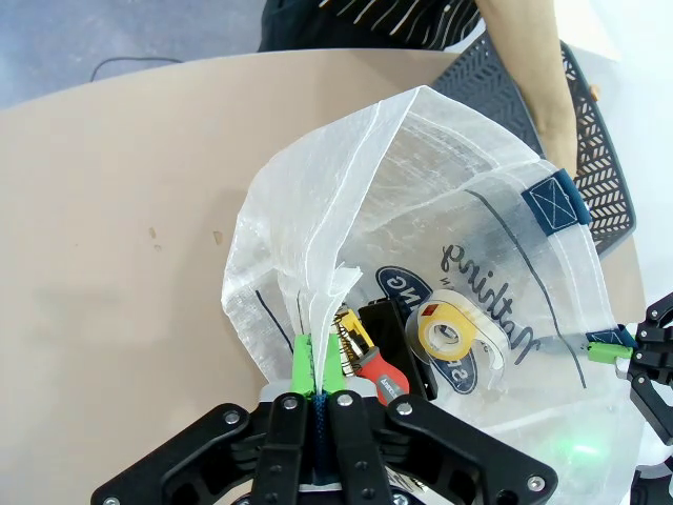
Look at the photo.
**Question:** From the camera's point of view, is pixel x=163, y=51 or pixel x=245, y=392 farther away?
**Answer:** The farther one is pixel x=163, y=51.

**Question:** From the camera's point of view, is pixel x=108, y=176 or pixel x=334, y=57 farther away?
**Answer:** The farther one is pixel x=334, y=57.

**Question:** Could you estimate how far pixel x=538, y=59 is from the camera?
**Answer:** About 0.288 m from the camera.

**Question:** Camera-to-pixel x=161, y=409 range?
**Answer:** Approximately 0.293 m.

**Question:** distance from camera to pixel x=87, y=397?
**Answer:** Pixel x=87, y=397 sits about 0.266 m away.

